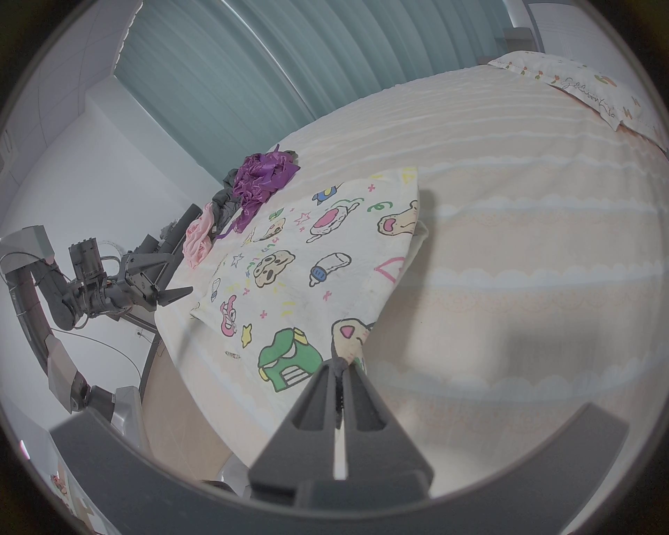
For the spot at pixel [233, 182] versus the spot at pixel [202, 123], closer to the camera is the spot at pixel [233, 182].
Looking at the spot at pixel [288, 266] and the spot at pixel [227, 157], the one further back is the spot at pixel [227, 157].
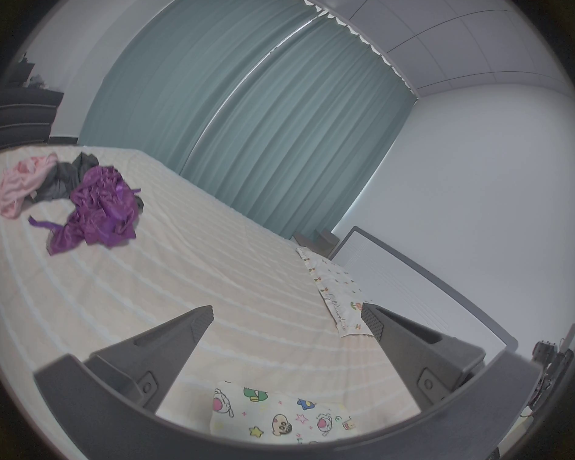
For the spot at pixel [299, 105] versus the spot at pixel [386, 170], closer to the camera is the spot at pixel [299, 105].
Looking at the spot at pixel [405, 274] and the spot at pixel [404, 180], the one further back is the spot at pixel [404, 180].
